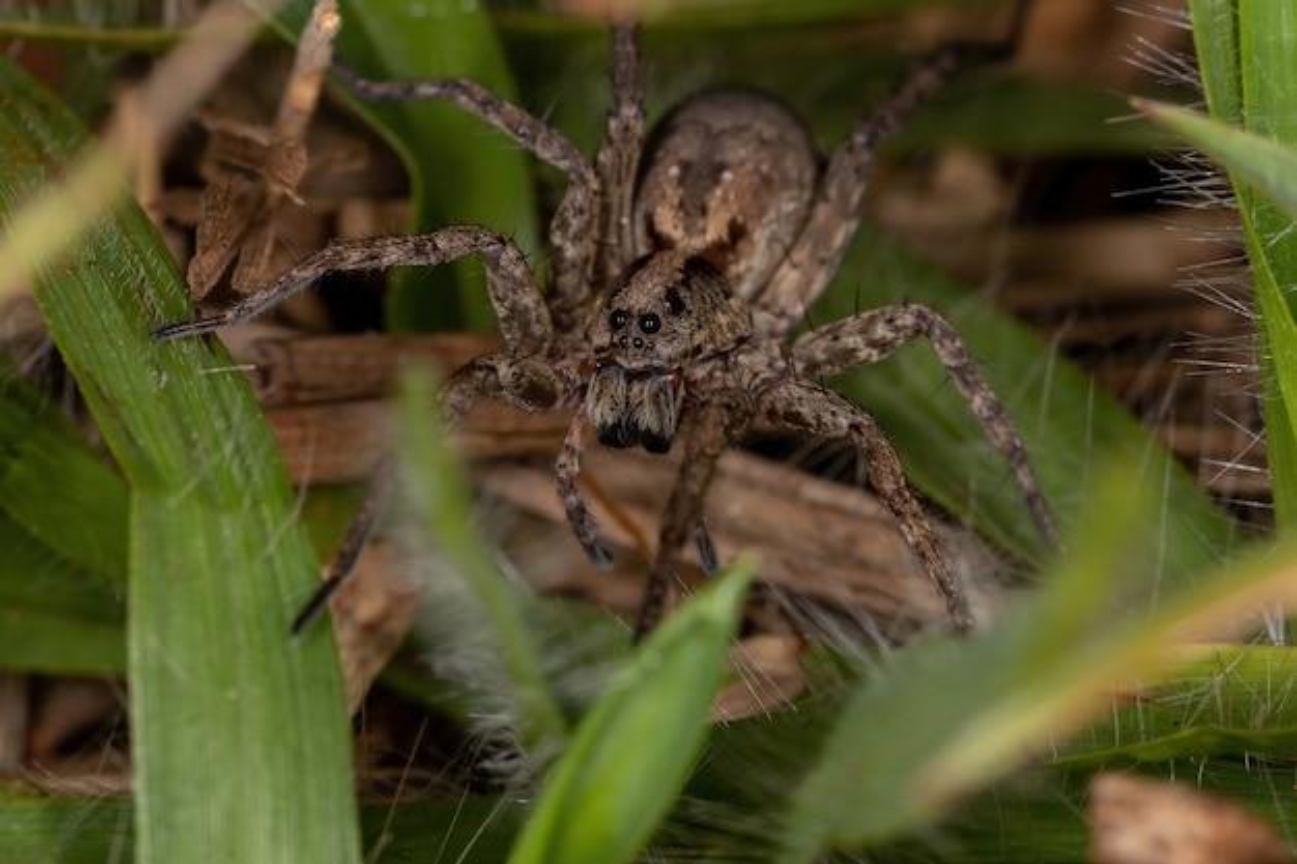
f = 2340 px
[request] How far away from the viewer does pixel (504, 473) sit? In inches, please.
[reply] Somewhere near 4.1 inches.
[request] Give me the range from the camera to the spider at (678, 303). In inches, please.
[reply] Looks like 4.0 inches.
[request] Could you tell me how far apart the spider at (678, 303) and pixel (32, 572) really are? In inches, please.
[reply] Around 1.2 inches, point to point.
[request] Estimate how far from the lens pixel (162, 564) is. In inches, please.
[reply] Somewhere near 3.4 inches.
